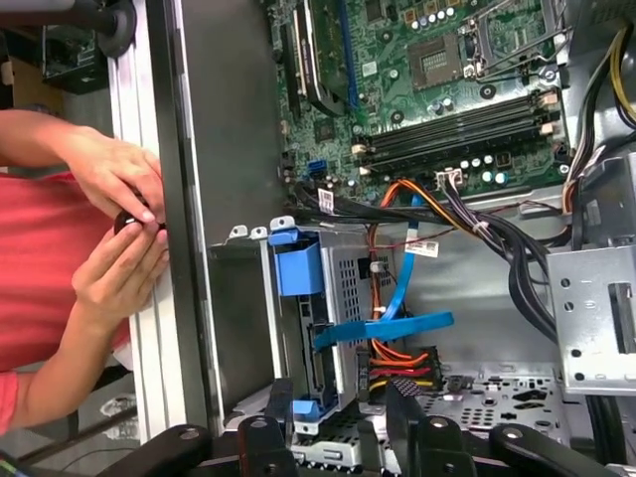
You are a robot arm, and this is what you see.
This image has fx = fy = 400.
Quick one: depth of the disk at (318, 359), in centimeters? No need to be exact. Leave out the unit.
24

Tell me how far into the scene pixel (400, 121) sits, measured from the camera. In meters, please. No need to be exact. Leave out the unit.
0.35

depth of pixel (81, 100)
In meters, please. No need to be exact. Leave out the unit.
1.97

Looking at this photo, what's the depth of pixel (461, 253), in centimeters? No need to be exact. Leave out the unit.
34

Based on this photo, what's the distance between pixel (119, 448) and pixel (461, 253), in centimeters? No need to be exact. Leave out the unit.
194

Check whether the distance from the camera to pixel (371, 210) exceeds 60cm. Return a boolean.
False

